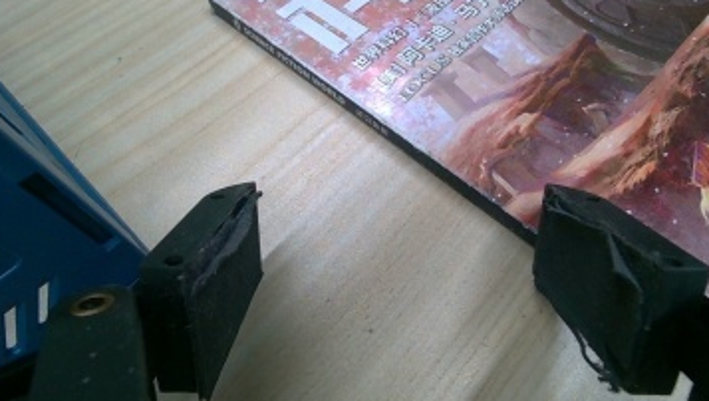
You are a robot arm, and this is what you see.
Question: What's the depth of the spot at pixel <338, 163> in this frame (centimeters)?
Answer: 12.2

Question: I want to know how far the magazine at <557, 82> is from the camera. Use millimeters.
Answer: 126

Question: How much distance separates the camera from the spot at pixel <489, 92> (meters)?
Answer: 0.125

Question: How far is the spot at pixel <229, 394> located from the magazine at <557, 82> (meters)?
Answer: 0.121

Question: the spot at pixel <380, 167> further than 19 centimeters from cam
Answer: No

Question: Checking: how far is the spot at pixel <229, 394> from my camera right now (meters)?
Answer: 0.094

